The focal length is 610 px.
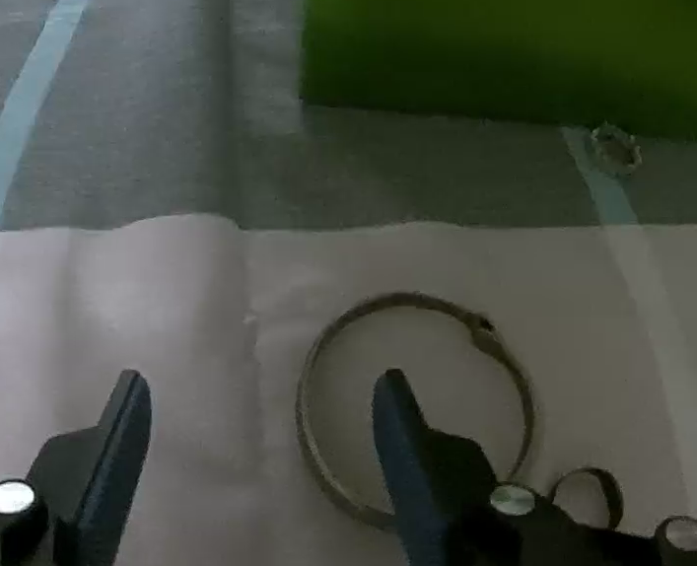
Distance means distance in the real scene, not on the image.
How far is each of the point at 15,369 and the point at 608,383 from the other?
0.512ft

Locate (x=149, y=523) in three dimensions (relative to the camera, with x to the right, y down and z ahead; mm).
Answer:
(-42, 54, 122)

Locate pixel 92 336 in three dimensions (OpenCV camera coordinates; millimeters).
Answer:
(-65, 15, 144)

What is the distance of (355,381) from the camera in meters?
0.147

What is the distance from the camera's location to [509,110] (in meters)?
0.200

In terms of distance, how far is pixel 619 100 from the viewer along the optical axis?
0.637 feet

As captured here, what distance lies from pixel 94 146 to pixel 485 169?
12.7 cm

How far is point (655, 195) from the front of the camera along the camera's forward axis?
0.194 meters

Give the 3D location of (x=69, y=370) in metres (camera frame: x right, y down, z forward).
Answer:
(-0.068, 0.023, 0.138)

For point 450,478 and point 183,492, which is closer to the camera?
point 450,478

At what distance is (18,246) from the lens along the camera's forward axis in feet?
0.510

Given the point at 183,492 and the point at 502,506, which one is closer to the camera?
the point at 502,506

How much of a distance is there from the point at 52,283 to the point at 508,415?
12.5 cm

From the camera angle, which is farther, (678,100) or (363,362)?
(678,100)

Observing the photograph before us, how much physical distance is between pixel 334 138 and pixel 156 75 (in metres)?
0.069

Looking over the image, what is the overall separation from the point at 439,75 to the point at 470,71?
11mm

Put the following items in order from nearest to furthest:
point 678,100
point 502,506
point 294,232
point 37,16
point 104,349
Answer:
point 502,506, point 104,349, point 294,232, point 678,100, point 37,16

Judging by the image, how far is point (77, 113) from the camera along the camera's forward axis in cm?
18.6

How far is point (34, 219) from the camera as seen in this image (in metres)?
0.161

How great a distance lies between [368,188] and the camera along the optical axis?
18.1cm

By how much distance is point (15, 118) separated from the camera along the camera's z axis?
0.183m

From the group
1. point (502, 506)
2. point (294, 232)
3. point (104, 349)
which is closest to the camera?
point (502, 506)

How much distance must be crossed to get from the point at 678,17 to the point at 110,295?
7.59 inches
